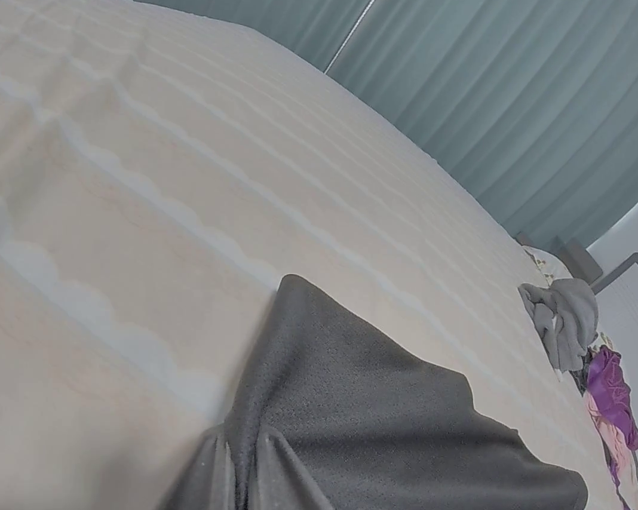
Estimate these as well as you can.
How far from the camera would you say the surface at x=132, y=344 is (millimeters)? Approx. 96 millimeters.
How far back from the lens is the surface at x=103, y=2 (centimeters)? Approx. 36.9 centimeters.
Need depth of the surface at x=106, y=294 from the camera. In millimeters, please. Approx. 100 millimeters.
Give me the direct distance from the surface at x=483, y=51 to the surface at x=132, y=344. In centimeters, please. Approx. 168.1 centimeters.
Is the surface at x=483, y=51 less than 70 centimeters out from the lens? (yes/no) No.
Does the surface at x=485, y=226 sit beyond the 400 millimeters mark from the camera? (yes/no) Yes.
